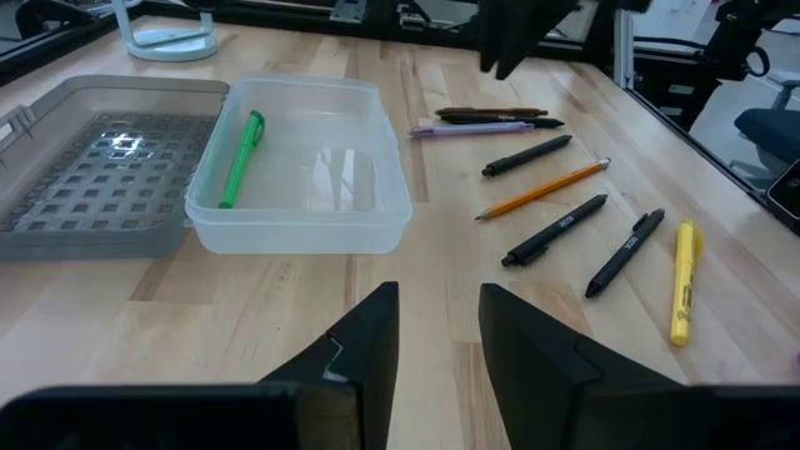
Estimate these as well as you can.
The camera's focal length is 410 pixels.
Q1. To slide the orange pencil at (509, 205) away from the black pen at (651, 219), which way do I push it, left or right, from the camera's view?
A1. left

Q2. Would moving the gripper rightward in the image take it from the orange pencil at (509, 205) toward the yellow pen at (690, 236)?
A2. yes

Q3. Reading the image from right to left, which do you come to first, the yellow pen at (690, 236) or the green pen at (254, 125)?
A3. the yellow pen

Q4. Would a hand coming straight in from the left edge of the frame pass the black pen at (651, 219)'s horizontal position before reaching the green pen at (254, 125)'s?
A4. no

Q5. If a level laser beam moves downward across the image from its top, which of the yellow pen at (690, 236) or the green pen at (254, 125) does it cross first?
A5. the green pen

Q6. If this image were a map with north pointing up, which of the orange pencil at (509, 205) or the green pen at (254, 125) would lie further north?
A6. the green pen

